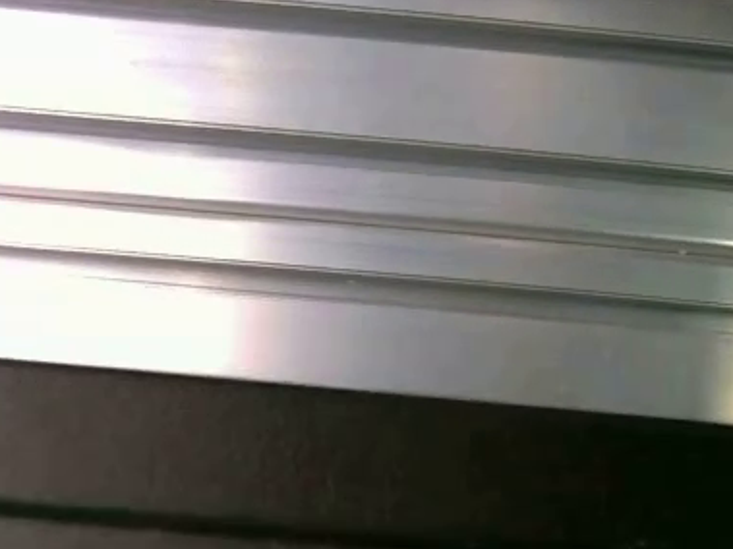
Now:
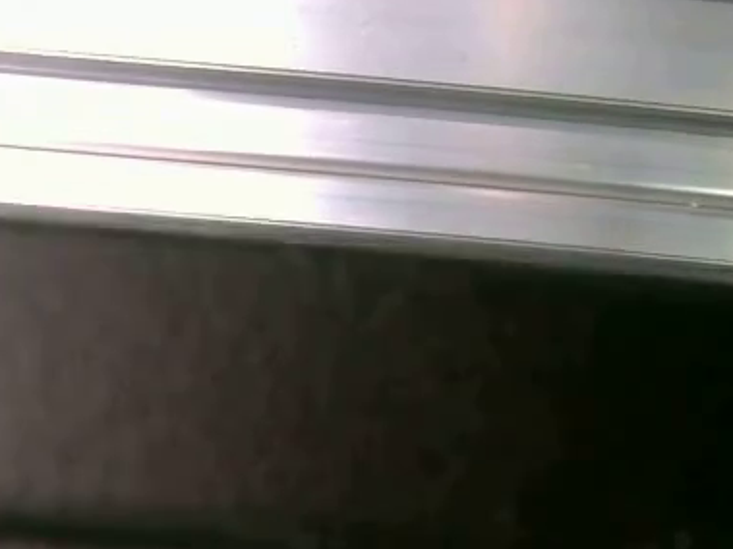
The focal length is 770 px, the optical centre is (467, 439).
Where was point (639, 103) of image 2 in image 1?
[637, 159]
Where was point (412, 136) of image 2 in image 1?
[420, 191]
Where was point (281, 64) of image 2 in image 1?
[295, 124]
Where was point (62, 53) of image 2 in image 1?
[89, 114]
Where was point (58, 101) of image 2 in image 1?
[84, 159]
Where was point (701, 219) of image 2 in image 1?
[697, 269]
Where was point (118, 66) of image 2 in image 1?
[142, 126]
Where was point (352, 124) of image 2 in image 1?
[358, 179]
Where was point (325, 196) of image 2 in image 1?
[337, 248]
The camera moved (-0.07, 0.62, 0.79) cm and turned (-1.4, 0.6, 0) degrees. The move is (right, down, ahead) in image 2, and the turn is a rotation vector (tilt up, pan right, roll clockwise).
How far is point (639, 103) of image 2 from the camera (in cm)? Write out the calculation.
Match in image 1: (637, 159)
Lens distortion: small
With the camera's turn undone = (637, 159) rotated by (1.4, -0.6, 0) degrees = (630, 138)
Shift in y = 138 - 103 = 35 px
Pixels from centre = 138 - 439 = -301 px
Depth = (focal length × move down - pixels from centre × move ahead) / shift = (770 × 0.62 - (-301) × 0.79) / 35 = (477.4 - (-237.79)) / 35 = 715.19 / 35 = 20.4 cm
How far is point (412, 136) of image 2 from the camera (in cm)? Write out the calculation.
Match in image 1: (420, 191)
Lens distortion: small
With the camera's turn undone = (420, 191) rotated by (1.4, -0.6, 0) degrees = (411, 170)
Shift in y = 170 - 136 = 34 px
Pixels from centre = 170 - 439 = -269 px
Depth = (focal length × move down - pixels from centre × move ahead) / shift = (770 × 0.62 - (-269) × 0.79) / 34 = (477.4 - (-212.51)) / 34 = 689.91 / 34 = 20.3 cm
